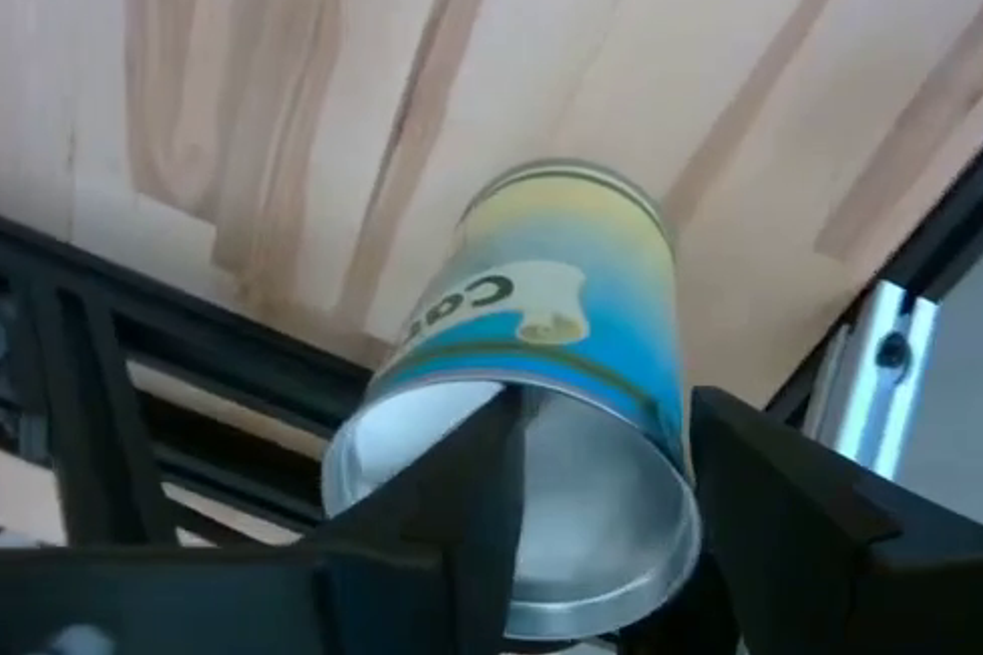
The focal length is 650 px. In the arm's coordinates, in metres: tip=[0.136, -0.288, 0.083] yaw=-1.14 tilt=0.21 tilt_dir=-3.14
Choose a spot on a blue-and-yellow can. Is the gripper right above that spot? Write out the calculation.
Blue-and-yellow can: pixel (549, 338)
Where the gripper would land: (605, 409)
Error right in the image ≈ -0.010 m
Error up in the image ≈ 0.008 m
Image right, in the arm's axes = (cos(yaw), sin(yaw)) = (cos(-1.14), sin(-1.14)) = (0.418, -0.909)
Image up, in the arm's axes = (-sin(yaw), cos(yaw)) = (0.909, 0.418)
Move = error right · image right + error up · image up = -0.010 · (0.418, -0.909) + 0.008 · (0.909, 0.418) = (0.003, 0.012) m
Target = tip + move = (0.136, -0.288) + (0.003, 0.012) = (0.139, -0.276) m
Distance to move = √(0.003² + 0.012²) = 0.012 m
Lined up (within 0.02 m)? 0.012 < 0.02, so yes
